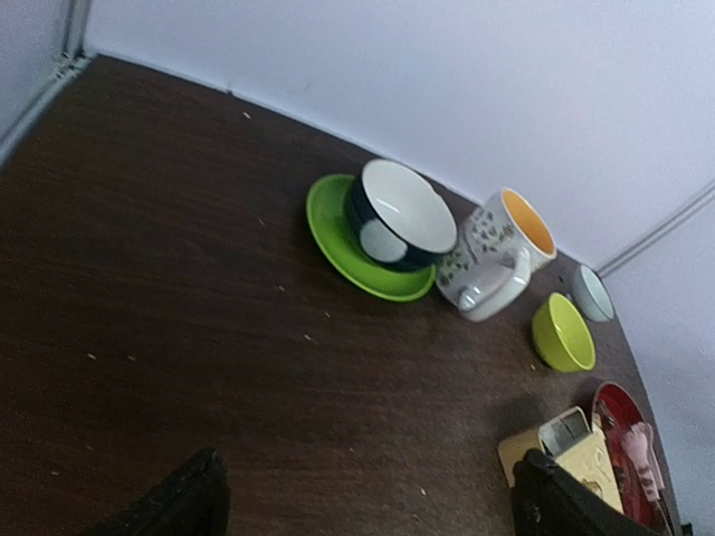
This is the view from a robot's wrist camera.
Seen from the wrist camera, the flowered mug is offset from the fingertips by 12.6 cm to the right.
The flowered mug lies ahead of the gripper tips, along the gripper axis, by 25.8 cm.
